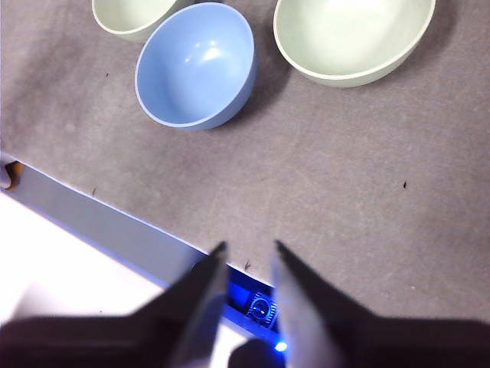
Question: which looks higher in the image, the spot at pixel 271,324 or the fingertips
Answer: the fingertips

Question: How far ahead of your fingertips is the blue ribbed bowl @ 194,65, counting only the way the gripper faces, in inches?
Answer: 12.4

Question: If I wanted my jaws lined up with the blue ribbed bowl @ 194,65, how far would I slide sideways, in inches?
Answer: left 2.6

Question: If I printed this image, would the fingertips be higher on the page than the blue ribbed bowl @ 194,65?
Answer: no

